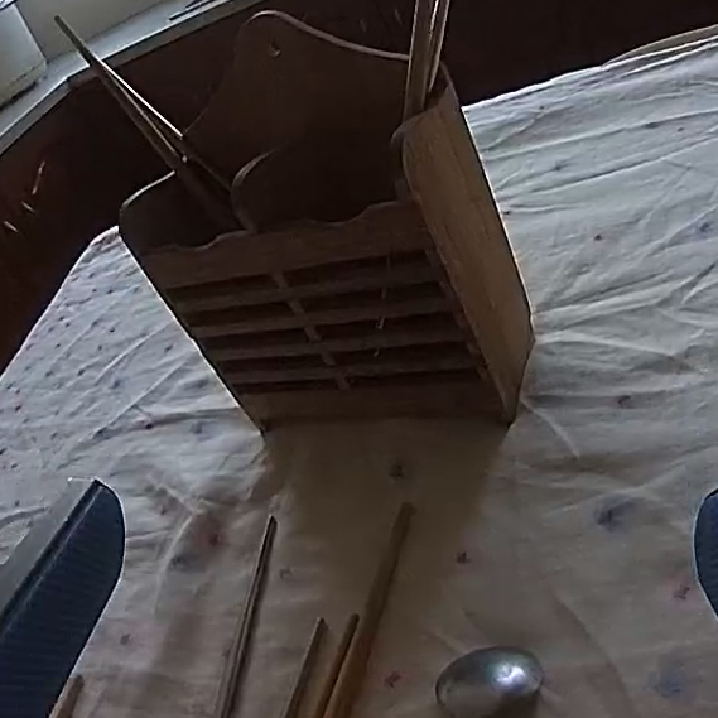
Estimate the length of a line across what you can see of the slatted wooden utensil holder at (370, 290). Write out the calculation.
Real size ≈ 18.9 cm
Edge pixels: (241, 30), (379, 417)
Size in the image = √((379 − 241)² + (417 − 30)²) = 411 px
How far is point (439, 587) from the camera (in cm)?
27.7
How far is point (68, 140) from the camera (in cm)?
155.7
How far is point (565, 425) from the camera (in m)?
0.319
